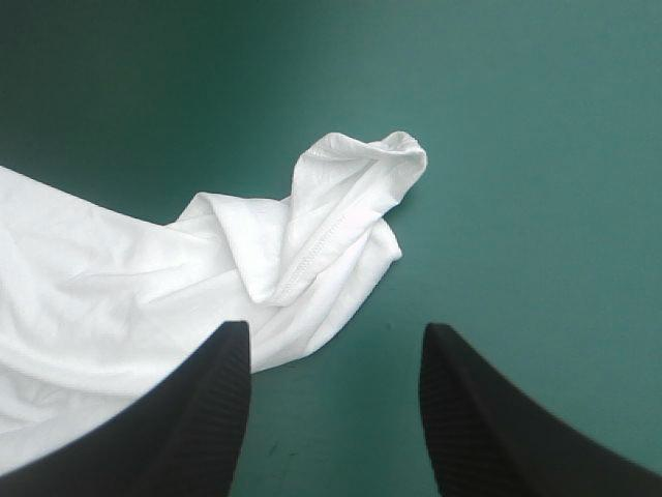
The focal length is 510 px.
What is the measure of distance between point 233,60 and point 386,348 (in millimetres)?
246

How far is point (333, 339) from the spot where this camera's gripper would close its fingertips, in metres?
0.237

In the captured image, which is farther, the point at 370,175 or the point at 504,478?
the point at 370,175

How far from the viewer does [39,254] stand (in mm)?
376

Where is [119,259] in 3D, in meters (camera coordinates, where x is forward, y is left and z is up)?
(0.372, 0.152, -0.025)

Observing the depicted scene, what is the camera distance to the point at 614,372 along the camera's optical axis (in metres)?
0.337

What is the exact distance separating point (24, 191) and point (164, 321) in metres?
0.148

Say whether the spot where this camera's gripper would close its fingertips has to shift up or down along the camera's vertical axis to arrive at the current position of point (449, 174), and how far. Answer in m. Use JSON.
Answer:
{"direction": "up", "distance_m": 0.069}

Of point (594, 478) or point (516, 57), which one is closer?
point (594, 478)

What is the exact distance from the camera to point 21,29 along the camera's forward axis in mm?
418

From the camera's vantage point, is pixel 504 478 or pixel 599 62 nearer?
pixel 504 478

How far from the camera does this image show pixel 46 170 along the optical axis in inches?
15.41

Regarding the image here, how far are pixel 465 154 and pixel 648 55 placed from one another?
15.3 cm

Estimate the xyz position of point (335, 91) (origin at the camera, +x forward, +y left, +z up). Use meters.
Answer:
(0.390, -0.004, 0.101)

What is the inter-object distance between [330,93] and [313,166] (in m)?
0.074

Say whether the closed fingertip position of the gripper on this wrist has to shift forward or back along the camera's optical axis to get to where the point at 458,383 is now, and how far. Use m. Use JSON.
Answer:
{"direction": "back", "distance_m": 0.031}

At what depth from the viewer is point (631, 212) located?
0.357m

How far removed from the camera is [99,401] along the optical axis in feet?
1.162

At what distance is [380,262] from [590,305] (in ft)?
0.469

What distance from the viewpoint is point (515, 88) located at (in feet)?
1.250

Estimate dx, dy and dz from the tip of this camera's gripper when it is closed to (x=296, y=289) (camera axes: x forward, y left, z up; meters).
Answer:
(0.233, 0.025, -0.013)

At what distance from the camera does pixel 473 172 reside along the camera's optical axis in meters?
0.371

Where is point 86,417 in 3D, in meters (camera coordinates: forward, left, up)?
(0.352, 0.166, -0.132)

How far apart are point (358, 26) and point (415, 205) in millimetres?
148

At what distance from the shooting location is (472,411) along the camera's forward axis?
3.33 inches
